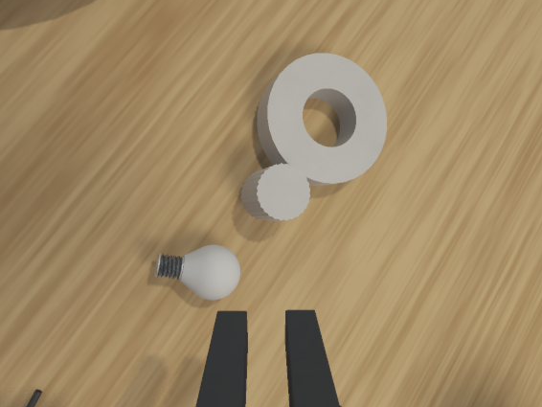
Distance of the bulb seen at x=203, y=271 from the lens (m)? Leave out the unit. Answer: 0.197
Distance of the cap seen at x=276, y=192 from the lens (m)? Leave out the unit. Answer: 0.204
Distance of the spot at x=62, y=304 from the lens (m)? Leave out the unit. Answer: 0.199
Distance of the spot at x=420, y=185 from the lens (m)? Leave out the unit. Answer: 0.267
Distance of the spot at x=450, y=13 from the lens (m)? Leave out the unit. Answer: 0.280
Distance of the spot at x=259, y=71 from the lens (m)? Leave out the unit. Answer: 0.236
